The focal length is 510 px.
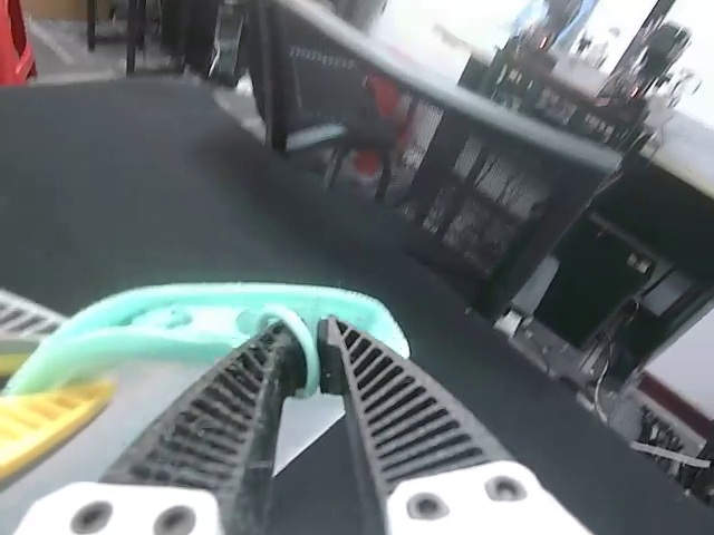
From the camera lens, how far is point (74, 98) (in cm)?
60.3

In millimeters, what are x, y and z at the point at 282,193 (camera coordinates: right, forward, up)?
(-79, 591, 79)

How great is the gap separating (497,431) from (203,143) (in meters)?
0.456

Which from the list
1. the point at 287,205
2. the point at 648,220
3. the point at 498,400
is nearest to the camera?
the point at 498,400

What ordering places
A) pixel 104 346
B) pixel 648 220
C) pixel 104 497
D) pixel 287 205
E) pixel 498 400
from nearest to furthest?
1. pixel 104 497
2. pixel 104 346
3. pixel 498 400
4. pixel 287 205
5. pixel 648 220

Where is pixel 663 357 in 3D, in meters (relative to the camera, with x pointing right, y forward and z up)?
(1.088, 1.769, -0.335)

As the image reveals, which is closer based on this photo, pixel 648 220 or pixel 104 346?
pixel 104 346

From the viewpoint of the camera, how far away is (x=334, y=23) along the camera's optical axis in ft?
1.932

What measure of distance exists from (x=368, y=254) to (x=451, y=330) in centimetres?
12.1

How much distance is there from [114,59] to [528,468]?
7.115 feet

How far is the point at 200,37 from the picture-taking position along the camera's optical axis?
2039 mm

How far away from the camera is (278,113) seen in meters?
0.772

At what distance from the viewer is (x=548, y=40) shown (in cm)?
132.4

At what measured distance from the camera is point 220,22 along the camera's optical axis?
6.463 feet

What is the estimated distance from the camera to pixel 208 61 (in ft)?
6.799

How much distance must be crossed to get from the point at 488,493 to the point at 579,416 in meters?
0.447

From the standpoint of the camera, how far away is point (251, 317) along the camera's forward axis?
0.136m

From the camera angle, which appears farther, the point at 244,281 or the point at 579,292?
the point at 579,292

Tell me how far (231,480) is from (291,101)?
2.374ft

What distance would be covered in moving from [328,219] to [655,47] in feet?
3.382

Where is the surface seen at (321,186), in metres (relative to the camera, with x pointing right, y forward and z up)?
(-0.035, 0.627, 0.092)

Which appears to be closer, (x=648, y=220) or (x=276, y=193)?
(x=276, y=193)

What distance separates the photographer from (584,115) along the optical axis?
1279 mm
